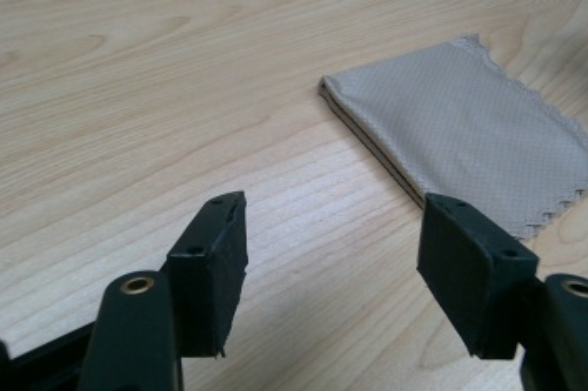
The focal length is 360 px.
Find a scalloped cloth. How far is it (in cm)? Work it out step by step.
Pixel: (463, 132)
Endpoints: (378, 63), (560, 211)
Size in pixels = √((560 - 378)² + (211 - 63)²) = 235 px
Real size ≈ 12.7 cm
Distance = focal length · real size / size in pixels = 360 · 12.7 / 235 = 19.5 cm
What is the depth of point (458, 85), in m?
0.221
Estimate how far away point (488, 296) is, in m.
0.069
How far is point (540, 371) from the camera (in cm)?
6.3
